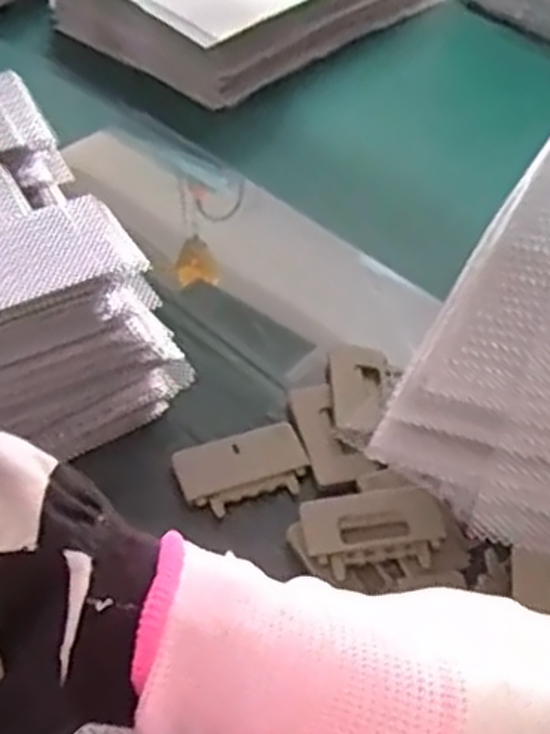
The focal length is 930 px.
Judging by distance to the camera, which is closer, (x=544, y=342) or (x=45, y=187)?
(x=544, y=342)

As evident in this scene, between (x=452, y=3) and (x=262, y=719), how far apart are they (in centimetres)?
100.8

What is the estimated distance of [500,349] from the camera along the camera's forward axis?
21.76 inches

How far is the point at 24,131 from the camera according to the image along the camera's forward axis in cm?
62.7

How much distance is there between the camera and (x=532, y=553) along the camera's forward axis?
20.21 inches

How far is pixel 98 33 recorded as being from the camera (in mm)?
1041

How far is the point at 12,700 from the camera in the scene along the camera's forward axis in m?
0.20

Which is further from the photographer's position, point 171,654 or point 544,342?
point 544,342

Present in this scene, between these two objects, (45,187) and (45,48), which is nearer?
(45,187)

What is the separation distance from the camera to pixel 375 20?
1.02 metres

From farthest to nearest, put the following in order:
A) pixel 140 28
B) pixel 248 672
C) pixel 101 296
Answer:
pixel 140 28
pixel 101 296
pixel 248 672

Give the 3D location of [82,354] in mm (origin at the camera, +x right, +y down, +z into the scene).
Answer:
(-116, -7, 560)

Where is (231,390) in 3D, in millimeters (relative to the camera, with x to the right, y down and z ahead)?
(-36, 20, 763)

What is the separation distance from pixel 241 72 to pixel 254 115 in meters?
0.05

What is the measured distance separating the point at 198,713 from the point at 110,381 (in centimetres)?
41.1

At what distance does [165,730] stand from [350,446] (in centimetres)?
43.3

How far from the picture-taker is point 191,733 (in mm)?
198

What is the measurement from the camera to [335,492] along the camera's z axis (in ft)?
1.99

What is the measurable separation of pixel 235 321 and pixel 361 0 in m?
0.68

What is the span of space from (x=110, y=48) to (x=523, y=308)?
652 mm

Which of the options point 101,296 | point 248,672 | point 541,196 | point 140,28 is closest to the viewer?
point 248,672

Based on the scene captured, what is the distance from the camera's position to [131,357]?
582 mm

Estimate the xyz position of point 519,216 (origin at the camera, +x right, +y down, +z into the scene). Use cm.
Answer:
(16.2, -9.8, 63.8)
